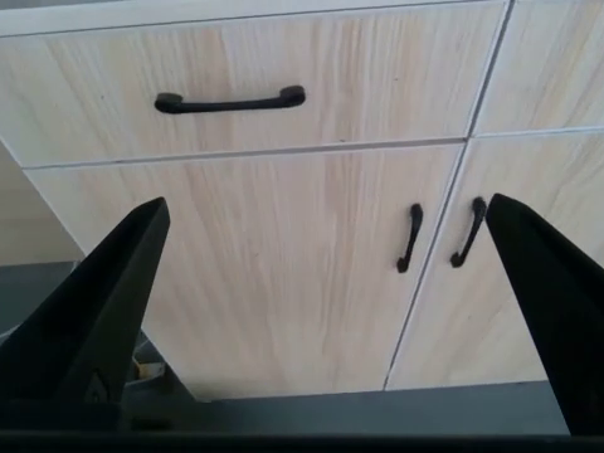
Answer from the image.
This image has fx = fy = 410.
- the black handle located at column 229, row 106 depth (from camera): 0.40m.
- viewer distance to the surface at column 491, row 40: 0.37m.
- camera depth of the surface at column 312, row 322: 0.75m.
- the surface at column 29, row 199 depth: 1.25m.
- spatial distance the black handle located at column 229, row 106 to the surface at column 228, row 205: 0.15m.
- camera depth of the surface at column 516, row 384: 1.11m.
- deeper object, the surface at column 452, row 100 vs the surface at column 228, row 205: The surface at column 228, row 205.
